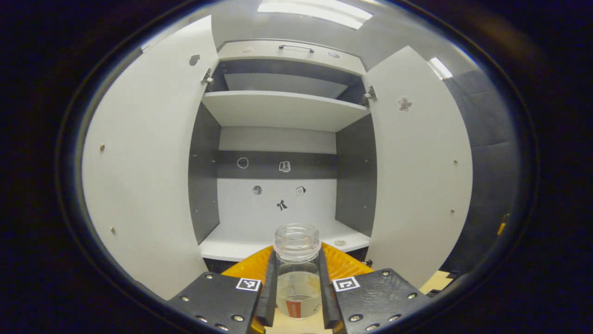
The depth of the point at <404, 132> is 27.2 centimeters.
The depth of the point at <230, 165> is 54.7 centimeters.
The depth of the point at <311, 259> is 9.8 centimeters.
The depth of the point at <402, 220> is 26.7 centimeters.
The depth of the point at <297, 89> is 53.8 centimeters.
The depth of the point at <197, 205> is 32.5 centimeters.
